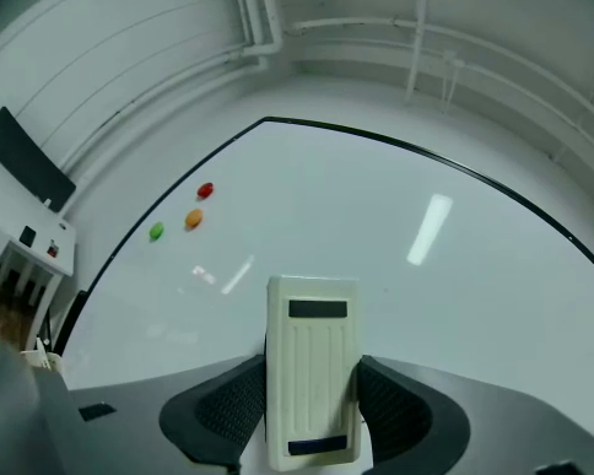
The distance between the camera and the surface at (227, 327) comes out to 0.157 m.
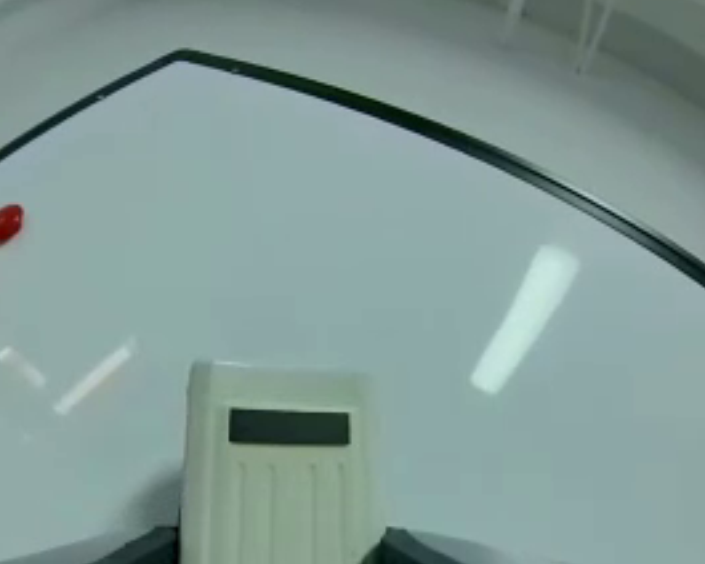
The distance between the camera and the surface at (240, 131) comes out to 0.269 m.
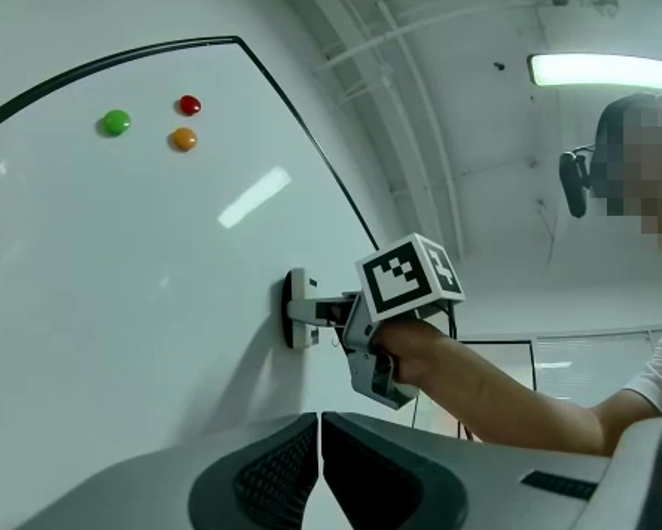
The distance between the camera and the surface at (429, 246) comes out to 0.204 m.
